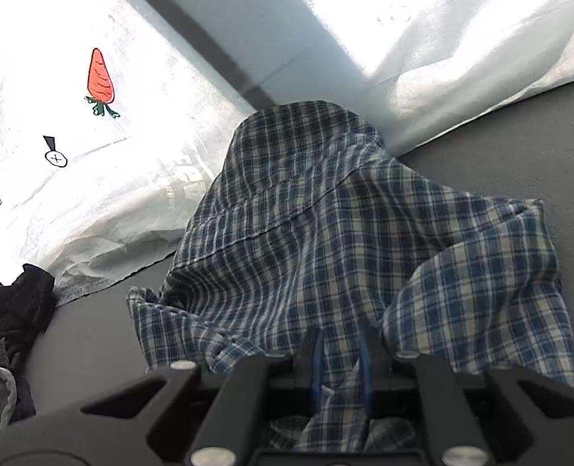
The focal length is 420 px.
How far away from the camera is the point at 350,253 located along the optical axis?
0.19 meters

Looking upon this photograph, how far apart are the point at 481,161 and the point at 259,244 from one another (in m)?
0.13

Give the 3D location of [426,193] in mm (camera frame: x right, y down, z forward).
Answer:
(59, -17, 175)

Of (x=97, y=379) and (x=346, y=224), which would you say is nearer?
(x=346, y=224)

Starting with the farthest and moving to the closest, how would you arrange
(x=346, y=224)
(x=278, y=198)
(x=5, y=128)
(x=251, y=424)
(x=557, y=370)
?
(x=5, y=128) → (x=278, y=198) → (x=346, y=224) → (x=557, y=370) → (x=251, y=424)

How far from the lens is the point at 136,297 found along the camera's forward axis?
25.4cm

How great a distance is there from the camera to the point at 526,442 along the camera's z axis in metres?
0.06

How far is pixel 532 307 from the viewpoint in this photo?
0.14m

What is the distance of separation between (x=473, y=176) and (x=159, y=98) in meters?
0.23

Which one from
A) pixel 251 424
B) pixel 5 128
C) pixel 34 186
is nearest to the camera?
pixel 251 424

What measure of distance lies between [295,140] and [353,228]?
0.10m

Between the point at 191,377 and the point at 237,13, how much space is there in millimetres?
209

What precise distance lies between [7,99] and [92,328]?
10.78 inches

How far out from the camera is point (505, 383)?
0.245 ft

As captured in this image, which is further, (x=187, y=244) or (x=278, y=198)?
(x=187, y=244)

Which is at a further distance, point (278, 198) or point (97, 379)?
point (97, 379)

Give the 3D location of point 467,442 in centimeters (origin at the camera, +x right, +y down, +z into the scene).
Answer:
(2.7, 3.3, 5.7)

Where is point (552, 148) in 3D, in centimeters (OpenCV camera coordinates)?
(13.3, -4.3, 18.4)

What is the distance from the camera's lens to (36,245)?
601 mm

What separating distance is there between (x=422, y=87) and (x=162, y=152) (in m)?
0.23

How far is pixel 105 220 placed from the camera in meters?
0.49

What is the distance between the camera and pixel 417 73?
237 mm

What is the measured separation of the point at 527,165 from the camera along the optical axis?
190 mm
